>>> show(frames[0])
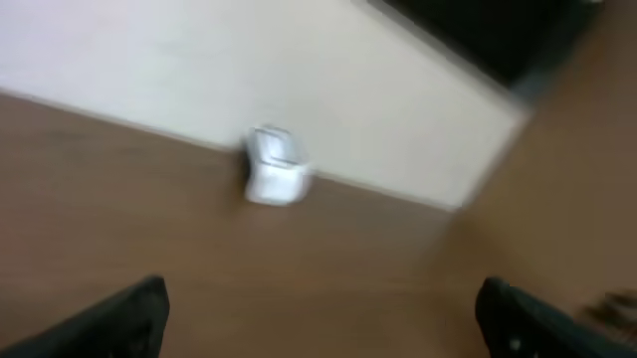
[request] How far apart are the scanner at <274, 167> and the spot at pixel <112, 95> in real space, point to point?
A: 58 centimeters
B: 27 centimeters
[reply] B: 27 centimeters
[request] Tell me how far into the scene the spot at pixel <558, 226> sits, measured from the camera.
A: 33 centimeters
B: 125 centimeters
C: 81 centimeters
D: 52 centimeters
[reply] C: 81 centimeters
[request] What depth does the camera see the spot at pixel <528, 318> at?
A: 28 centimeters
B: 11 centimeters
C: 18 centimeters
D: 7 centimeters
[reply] D: 7 centimeters
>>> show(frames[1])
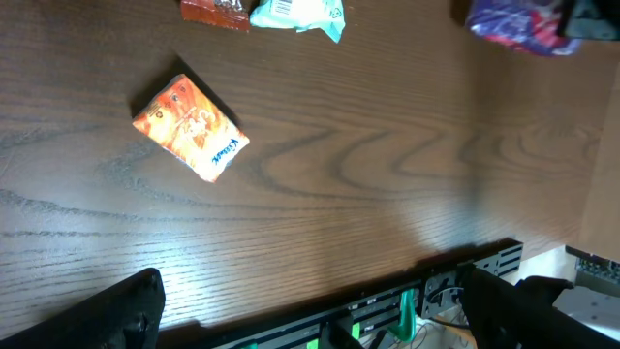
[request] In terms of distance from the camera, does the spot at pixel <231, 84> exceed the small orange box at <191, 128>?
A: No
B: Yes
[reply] B: Yes
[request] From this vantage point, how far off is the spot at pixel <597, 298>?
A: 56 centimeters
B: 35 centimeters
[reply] B: 35 centimeters
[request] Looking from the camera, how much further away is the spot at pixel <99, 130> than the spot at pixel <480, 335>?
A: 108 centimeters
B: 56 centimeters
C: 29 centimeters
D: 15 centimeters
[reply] D: 15 centimeters
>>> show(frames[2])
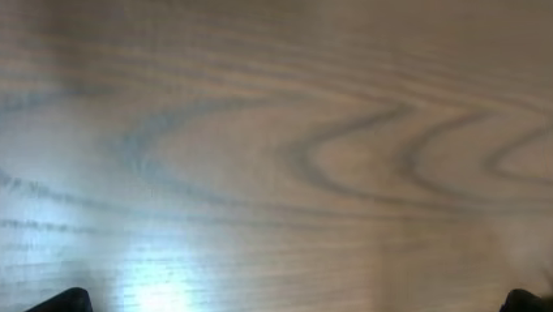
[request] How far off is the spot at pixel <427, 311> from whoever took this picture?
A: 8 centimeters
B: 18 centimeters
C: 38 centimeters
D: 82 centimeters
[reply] C: 38 centimeters
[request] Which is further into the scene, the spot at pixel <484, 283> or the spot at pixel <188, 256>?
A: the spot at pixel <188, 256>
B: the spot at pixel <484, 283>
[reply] B: the spot at pixel <484, 283>
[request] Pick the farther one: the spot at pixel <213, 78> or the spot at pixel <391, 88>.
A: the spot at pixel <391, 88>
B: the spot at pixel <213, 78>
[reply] A: the spot at pixel <391, 88>
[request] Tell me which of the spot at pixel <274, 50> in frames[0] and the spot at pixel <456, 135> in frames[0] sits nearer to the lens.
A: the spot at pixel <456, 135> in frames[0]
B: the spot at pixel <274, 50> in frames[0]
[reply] B: the spot at pixel <274, 50> in frames[0]
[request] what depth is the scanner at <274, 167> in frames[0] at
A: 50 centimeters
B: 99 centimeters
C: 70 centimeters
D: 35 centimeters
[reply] A: 50 centimeters
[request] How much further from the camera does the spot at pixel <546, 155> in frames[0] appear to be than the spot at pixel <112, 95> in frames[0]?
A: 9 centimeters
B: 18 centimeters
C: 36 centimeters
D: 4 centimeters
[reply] C: 36 centimeters
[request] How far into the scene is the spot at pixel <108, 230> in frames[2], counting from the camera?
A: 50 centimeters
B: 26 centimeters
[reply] B: 26 centimeters
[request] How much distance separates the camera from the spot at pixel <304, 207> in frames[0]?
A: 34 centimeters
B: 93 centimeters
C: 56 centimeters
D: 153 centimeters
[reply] C: 56 centimeters
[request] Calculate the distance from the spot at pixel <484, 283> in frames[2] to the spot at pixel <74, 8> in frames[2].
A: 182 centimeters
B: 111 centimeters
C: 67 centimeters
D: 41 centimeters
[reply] D: 41 centimeters
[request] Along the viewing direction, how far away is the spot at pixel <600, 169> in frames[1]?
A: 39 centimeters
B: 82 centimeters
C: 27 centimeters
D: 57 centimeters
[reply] B: 82 centimeters
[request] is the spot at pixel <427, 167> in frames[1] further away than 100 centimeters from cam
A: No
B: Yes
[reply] A: No
